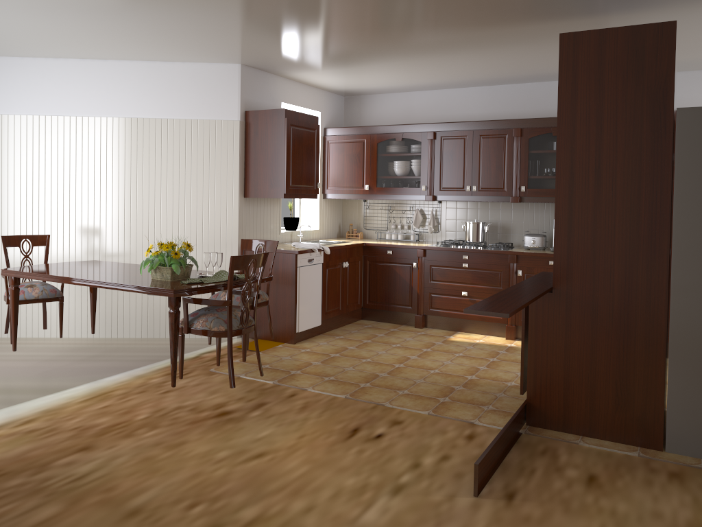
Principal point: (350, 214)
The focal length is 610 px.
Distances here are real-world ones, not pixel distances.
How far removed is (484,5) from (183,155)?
2.96 m

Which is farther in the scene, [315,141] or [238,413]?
[315,141]

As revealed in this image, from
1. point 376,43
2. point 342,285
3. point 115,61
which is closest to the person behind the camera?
point 376,43

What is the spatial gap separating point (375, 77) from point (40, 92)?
3.03m

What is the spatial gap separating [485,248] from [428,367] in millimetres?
1644

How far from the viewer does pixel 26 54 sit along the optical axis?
204 inches

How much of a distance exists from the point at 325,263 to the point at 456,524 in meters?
3.40

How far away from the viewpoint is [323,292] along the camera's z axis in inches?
221

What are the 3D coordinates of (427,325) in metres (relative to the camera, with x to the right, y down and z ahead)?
(0.76, 1.09, 5.99)

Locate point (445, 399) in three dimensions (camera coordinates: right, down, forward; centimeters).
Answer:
(60, 117, 386)

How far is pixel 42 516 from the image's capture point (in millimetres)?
2393

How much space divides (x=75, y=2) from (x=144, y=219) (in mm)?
2120

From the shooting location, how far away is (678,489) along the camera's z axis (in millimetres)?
2712

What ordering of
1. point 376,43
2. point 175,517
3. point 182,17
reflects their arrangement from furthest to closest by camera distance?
point 376,43 > point 182,17 > point 175,517

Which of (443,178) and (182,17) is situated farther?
(443,178)

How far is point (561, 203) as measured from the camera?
10.9 feet

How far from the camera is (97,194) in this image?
17.5ft

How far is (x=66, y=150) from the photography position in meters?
5.31

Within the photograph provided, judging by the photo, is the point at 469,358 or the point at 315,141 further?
the point at 315,141

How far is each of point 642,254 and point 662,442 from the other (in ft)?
3.16

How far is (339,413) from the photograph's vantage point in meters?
3.59

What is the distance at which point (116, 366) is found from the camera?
449cm

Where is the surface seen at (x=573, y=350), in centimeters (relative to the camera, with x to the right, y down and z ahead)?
(121, 74, 330)
